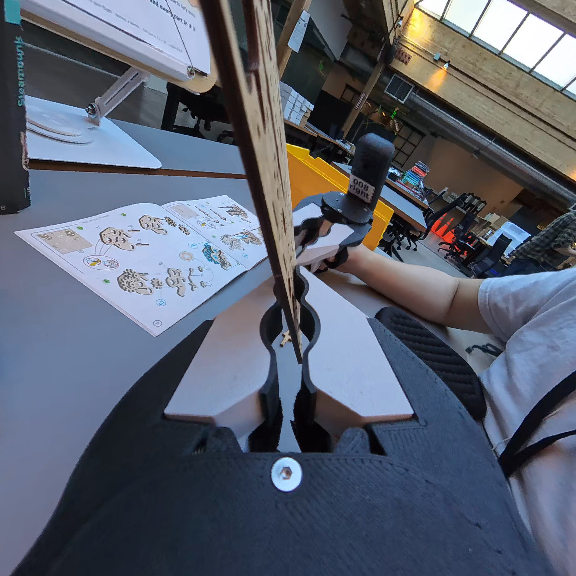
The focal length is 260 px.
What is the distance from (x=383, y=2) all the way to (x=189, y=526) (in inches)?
279.43

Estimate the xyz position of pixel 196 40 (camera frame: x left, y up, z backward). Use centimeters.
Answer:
(11.8, 32.1, -34.8)

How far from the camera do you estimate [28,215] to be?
0.754 ft

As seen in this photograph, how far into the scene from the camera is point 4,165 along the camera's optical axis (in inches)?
7.84

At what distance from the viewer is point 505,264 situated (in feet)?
12.465

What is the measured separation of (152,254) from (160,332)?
3.70 inches

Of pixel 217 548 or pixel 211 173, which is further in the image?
pixel 211 173

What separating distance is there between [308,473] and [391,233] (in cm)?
428.7

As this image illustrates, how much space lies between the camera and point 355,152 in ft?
1.058

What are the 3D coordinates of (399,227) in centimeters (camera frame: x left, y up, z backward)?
(-133.2, 71.5, -308.5)

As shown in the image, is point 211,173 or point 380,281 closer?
point 380,281

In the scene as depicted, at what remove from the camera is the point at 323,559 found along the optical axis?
0.039 metres

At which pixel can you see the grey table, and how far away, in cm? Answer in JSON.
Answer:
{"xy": [72, 369], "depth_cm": 16.0}

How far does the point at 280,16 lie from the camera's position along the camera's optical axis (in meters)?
4.919

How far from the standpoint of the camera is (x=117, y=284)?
221 mm

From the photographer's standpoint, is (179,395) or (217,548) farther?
(179,395)

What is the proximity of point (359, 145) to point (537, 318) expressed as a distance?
34.5cm

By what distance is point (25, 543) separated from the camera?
0.106 meters
